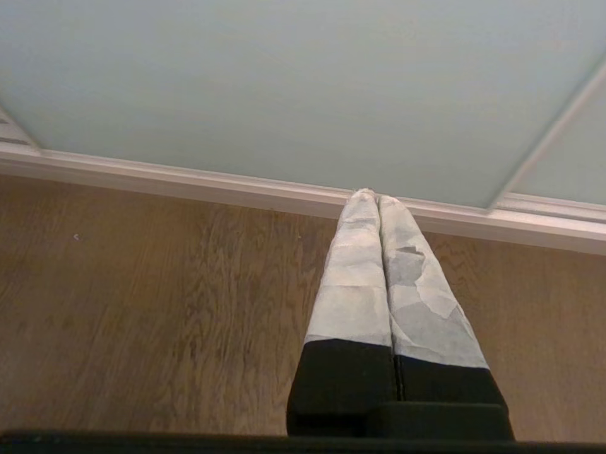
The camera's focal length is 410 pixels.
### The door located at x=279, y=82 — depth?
~20.0 in

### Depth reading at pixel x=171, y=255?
~29.2 in

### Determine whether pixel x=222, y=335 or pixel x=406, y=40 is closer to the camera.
pixel x=406, y=40

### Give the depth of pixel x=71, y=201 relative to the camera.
~31.2 in

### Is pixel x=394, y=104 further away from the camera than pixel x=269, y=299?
nope

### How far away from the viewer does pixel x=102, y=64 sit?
~21.1 in

